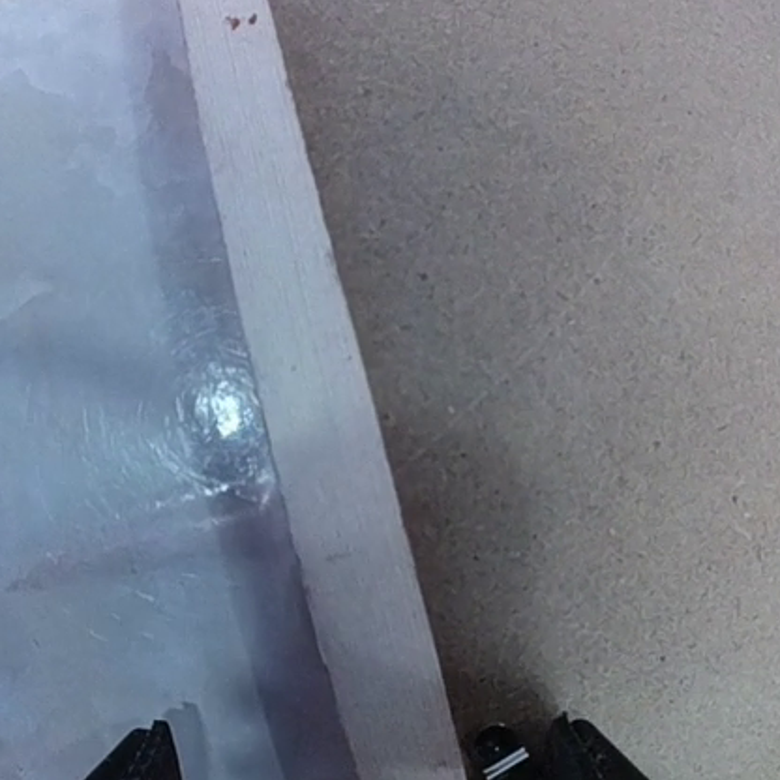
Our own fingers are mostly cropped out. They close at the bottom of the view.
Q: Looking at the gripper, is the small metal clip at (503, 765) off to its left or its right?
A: right
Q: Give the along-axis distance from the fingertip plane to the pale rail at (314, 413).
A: 2.2 centimetres
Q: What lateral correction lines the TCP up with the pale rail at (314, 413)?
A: left: 0.6 centimetres
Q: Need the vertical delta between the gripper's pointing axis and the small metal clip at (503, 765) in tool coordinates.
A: down: 0.4 centimetres
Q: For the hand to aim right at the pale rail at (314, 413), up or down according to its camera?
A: up
